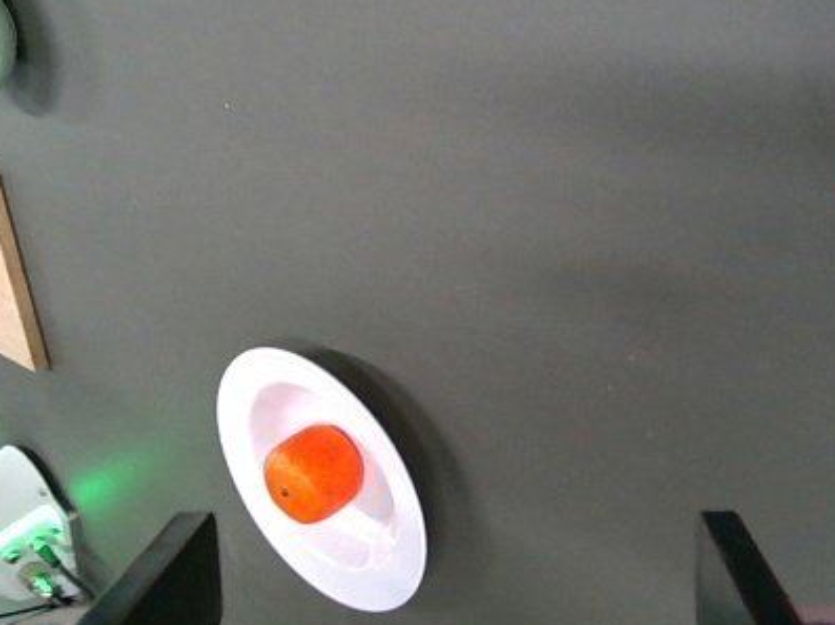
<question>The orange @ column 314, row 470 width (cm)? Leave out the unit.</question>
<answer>6.7</answer>
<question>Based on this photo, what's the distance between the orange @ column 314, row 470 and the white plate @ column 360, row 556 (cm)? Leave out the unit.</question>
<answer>9.4</answer>
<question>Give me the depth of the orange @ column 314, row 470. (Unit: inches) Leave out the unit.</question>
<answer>22.9</answer>
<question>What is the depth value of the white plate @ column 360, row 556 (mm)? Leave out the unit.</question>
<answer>627</answer>
